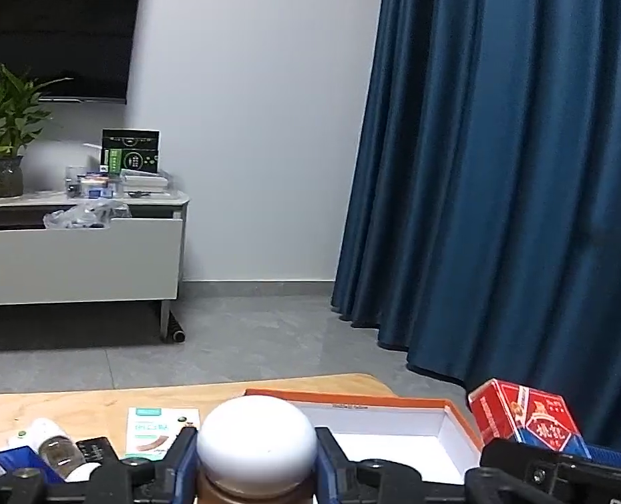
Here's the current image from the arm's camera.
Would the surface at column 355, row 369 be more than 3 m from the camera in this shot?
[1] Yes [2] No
[2] No
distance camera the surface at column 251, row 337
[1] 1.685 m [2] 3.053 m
[1] 1.685 m
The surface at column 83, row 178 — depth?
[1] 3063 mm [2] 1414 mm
[2] 1414 mm
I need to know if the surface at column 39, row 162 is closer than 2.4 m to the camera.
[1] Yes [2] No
[1] Yes
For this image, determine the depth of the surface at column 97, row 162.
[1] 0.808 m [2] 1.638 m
[2] 1.638 m
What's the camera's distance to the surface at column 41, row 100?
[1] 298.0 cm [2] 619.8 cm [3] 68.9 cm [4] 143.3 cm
[4] 143.3 cm
